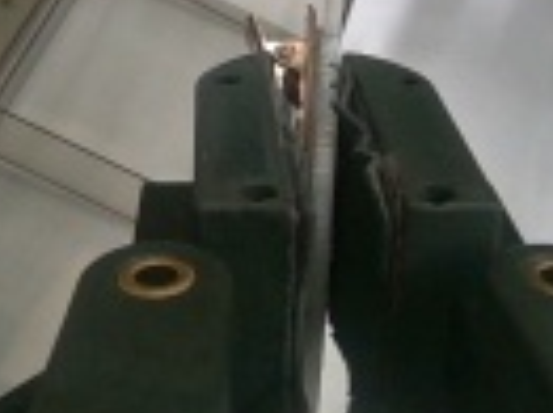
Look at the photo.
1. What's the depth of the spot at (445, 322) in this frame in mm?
82 millimetres.
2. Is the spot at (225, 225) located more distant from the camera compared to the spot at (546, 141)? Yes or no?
No.
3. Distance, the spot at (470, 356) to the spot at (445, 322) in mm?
5 millimetres.
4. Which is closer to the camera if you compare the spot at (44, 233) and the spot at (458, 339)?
The spot at (458, 339).
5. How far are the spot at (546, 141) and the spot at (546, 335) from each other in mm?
218 millimetres.
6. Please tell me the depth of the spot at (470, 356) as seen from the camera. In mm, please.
78 millimetres.
